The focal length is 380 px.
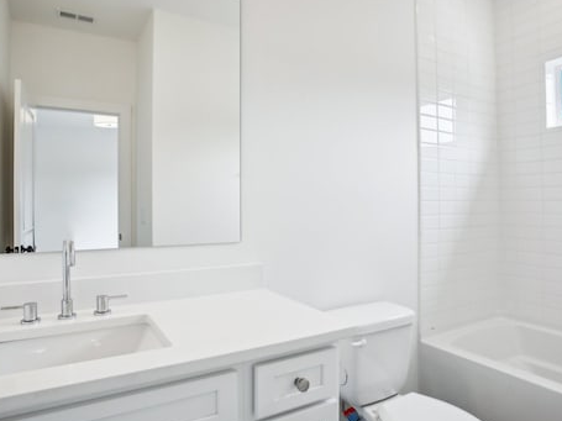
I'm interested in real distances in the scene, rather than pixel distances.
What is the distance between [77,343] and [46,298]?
0.68 ft

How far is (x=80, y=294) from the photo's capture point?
3.89 feet

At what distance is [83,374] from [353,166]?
1.47 metres

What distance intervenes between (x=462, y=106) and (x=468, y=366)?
1.48 meters

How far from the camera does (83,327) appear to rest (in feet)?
3.47

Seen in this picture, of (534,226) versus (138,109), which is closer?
(138,109)

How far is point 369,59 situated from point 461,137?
832 mm

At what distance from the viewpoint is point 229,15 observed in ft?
4.92

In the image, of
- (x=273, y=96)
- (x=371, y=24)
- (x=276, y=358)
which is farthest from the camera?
(x=371, y=24)

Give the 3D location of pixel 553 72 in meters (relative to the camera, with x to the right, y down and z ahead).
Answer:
(1.64, -0.83, 2.37)

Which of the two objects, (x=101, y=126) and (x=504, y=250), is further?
(x=504, y=250)

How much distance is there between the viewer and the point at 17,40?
1.14 metres

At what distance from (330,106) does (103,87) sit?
0.99 metres

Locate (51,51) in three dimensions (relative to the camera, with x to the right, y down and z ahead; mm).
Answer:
(-744, -515, 1172)

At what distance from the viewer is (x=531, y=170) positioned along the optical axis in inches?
95.3

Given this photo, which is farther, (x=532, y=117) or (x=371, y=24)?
(x=532, y=117)

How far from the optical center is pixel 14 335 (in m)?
0.98

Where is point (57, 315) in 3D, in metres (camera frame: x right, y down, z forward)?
(-0.69, 0.32, 1.12)

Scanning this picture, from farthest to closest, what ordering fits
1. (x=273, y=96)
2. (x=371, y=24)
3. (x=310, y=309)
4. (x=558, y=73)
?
(x=558, y=73) > (x=371, y=24) > (x=273, y=96) > (x=310, y=309)

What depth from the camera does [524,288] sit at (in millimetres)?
2458

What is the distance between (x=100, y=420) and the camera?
0.73 metres

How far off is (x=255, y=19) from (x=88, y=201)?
999 millimetres

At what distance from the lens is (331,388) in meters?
1.06
